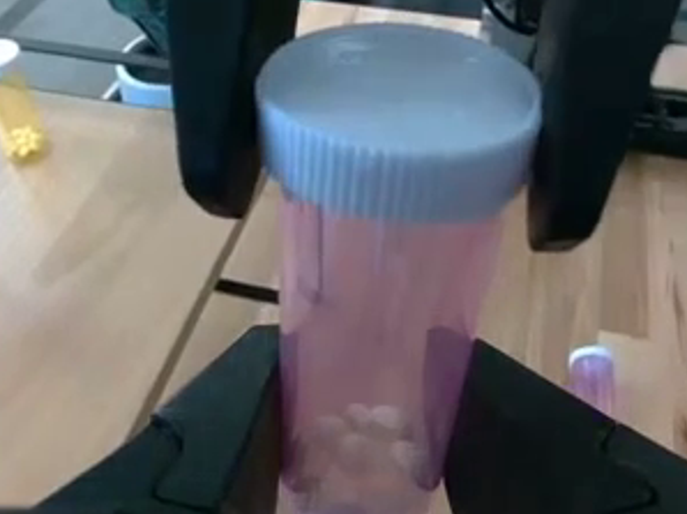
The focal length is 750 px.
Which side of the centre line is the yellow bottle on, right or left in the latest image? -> left
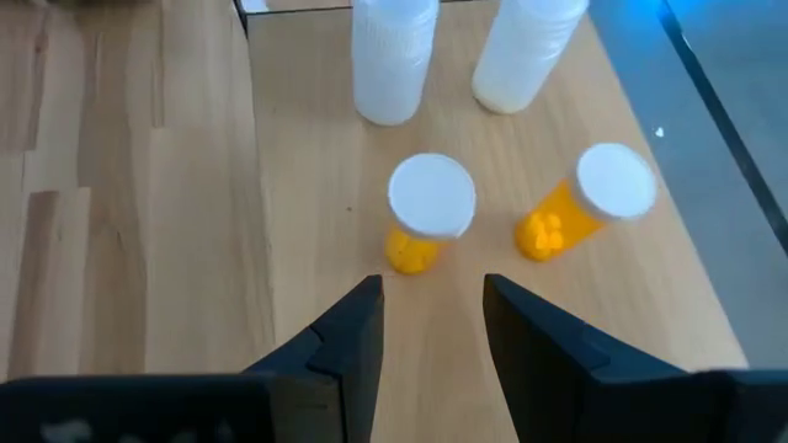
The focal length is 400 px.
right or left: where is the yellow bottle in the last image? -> right
